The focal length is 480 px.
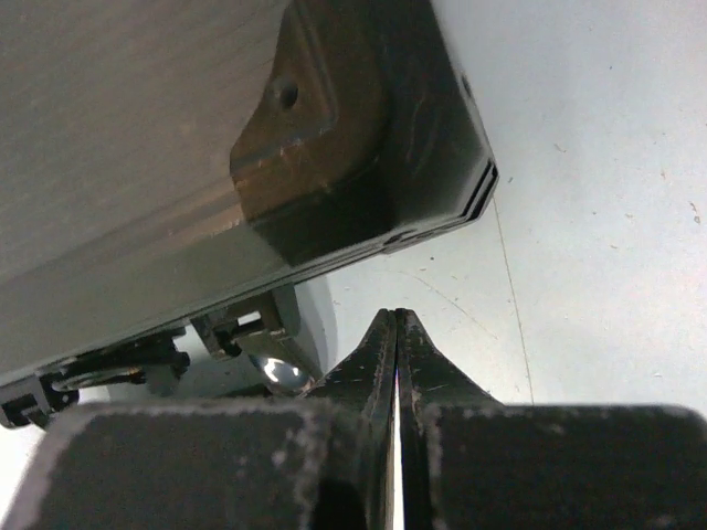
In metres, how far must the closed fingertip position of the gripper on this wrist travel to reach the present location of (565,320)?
0.070

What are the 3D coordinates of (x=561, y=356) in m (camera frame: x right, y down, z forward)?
(0.079, 0.035, 0.173)

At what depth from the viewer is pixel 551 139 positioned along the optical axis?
17.0 centimetres

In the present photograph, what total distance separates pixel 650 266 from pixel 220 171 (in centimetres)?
14.7

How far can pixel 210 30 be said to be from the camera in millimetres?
106

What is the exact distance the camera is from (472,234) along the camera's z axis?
18.3 centimetres

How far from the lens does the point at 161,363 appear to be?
20.6cm

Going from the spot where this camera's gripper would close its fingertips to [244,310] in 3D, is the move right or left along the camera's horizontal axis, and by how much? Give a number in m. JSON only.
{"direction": "left", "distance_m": 0.052}

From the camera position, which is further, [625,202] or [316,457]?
[625,202]

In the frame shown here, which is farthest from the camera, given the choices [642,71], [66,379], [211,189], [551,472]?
[66,379]

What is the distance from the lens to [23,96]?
129mm

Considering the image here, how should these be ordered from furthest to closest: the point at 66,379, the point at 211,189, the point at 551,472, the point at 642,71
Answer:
the point at 66,379, the point at 642,71, the point at 211,189, the point at 551,472

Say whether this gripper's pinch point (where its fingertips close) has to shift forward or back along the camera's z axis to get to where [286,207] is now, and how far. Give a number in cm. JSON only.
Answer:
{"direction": "back", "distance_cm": 4.6}

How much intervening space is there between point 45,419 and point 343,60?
8.20 inches

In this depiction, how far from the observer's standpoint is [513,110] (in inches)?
6.87

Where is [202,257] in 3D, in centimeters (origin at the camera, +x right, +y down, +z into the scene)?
(-3.4, -0.2, 11.3)

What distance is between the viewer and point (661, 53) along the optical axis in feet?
0.508

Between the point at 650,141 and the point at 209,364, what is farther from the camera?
the point at 209,364

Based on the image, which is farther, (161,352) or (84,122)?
(161,352)

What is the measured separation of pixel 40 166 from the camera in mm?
128

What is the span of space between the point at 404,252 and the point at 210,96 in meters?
0.106

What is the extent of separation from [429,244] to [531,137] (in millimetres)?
56

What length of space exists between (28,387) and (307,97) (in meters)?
0.192

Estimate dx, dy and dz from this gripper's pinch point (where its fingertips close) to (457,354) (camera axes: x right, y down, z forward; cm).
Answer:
(2.8, 1.9, 4.0)

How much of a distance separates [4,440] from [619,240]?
34.0 cm

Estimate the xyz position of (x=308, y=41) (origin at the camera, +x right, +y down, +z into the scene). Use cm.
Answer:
(-0.9, -4.5, 9.7)

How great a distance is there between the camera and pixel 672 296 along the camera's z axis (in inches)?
6.22
